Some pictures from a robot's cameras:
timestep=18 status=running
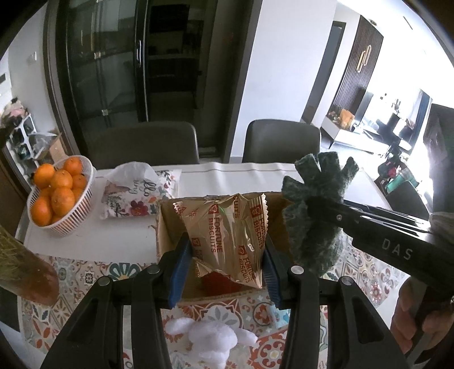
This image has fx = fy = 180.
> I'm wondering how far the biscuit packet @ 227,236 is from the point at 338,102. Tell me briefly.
Close to 297.2 cm.
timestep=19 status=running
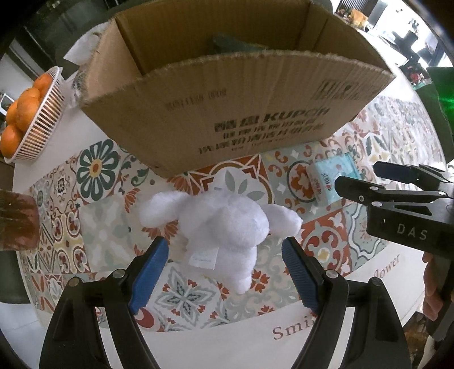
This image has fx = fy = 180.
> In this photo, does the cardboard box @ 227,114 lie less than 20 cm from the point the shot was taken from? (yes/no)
Yes.
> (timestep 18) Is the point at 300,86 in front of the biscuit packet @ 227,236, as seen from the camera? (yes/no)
No.
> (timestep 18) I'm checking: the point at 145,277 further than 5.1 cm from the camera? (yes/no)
Yes.
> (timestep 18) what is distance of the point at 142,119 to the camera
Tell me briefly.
I'd say 121.2 cm.
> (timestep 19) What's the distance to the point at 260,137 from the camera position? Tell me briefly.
I'd estimate 15.7 cm.
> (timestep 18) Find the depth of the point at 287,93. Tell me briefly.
About 116.7 cm from the camera.
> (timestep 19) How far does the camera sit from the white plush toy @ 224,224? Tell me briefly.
About 11.3 cm from the camera.
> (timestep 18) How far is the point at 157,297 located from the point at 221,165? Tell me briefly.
50.0 cm
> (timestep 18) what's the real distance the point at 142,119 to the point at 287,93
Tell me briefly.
They're about 119.1 cm apart.
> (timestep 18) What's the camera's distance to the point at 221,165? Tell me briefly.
54.3 cm, roughly.
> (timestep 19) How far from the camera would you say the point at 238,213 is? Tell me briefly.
The point at 238,213 sits about 12.1 cm away.
